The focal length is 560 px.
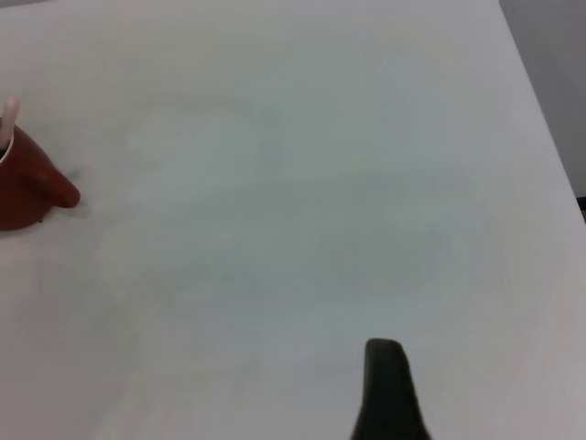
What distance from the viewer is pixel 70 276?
20.86 inches

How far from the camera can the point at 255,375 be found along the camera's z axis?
1.560 feet

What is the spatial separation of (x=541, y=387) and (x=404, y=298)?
130 millimetres

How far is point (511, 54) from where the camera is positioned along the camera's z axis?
0.636 metres

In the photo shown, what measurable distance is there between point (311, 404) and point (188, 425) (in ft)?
0.336

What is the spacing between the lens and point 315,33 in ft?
2.190

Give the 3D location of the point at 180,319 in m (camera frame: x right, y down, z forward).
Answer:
(-0.097, 0.086, 0.504)

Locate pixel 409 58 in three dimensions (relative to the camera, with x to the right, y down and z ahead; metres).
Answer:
(0.139, -0.191, 0.641)

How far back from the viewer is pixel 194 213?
556 mm

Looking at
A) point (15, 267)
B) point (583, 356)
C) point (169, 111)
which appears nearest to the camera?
point (583, 356)

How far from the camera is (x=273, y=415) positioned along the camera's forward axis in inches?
18.06

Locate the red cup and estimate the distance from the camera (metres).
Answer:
(28, 187), 0.529 metres

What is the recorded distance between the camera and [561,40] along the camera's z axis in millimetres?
790

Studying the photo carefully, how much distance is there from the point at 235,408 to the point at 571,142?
0.699m

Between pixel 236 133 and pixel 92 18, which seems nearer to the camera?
pixel 236 133

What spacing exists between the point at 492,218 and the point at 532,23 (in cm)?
38.3

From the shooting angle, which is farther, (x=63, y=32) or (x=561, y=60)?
(x=561, y=60)

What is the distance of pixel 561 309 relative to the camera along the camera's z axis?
1.610 feet
